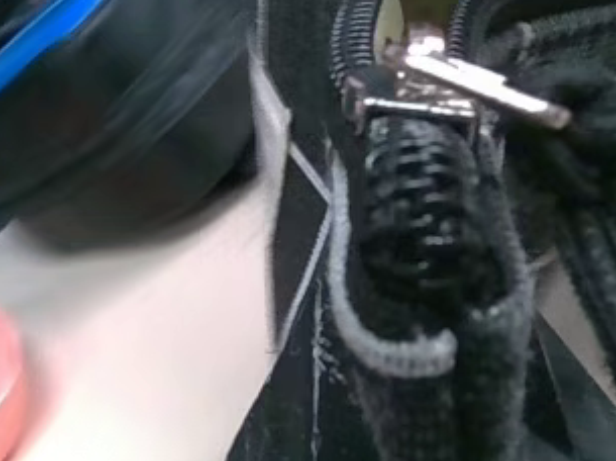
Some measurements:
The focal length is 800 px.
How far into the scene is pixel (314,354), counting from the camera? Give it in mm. 71 millimeters
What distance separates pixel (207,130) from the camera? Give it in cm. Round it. 38 centimeters
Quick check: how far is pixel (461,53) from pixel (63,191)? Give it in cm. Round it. 37 centimeters
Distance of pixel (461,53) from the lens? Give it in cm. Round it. 8 centimeters
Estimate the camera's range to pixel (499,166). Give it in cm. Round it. 7 centimeters
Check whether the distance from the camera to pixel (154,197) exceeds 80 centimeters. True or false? false
